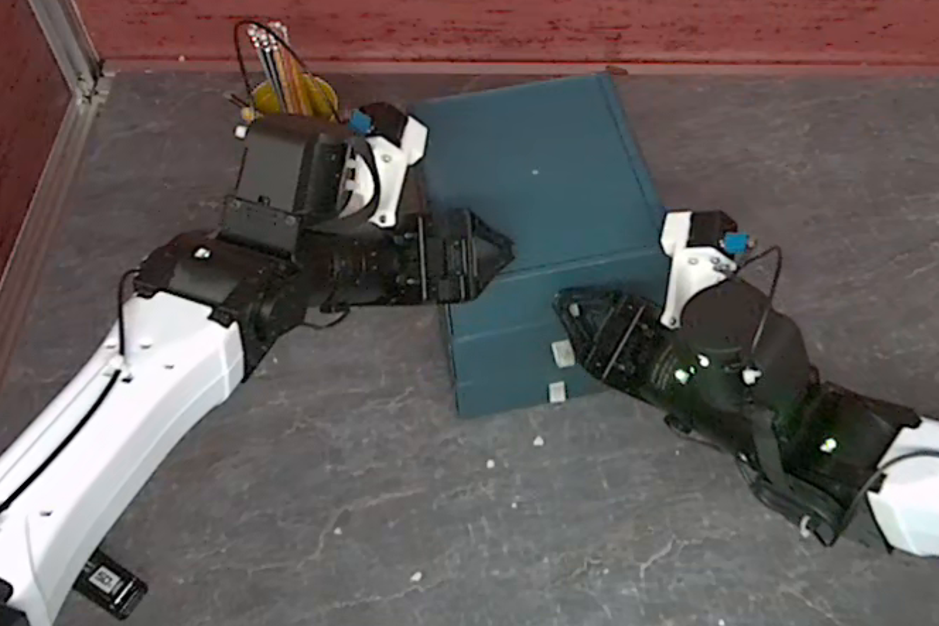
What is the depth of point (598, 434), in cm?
93.8
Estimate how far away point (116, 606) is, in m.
0.827
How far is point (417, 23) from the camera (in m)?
1.224
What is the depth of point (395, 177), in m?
0.738
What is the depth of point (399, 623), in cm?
83.8
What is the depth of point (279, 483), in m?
0.914
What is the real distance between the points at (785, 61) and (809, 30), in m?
0.053
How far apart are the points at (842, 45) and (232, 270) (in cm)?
89.6
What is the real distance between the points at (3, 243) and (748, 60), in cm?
88.5
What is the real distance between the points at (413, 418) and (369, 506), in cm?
8.8
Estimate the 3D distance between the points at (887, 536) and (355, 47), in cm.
86.2
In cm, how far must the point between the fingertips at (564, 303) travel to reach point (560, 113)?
17.9
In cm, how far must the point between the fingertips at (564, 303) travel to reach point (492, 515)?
22.2
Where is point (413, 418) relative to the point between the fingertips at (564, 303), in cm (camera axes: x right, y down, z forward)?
-13.5, 12.7, 14.2
